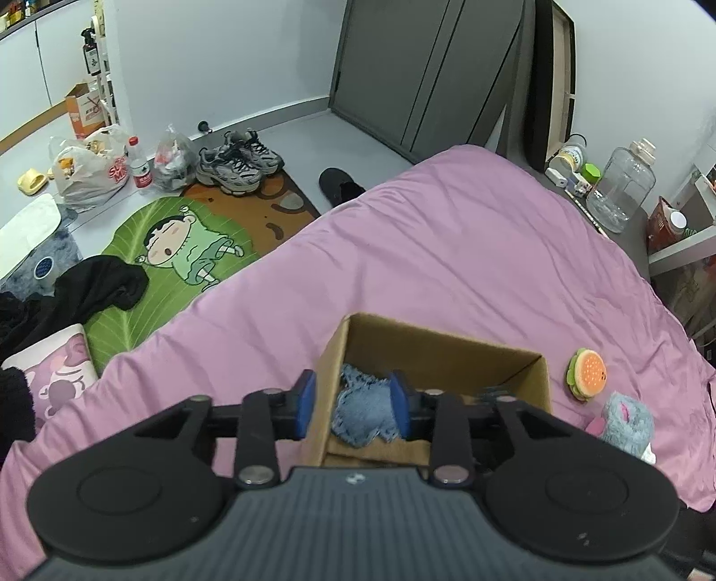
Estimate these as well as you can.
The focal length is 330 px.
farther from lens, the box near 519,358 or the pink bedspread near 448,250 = The pink bedspread
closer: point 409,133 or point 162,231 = Point 162,231
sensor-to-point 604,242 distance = 46.2 cm
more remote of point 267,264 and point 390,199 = Point 390,199
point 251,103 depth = 112.1 cm
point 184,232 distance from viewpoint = 88.6 cm
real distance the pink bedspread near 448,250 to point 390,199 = 10.1 cm
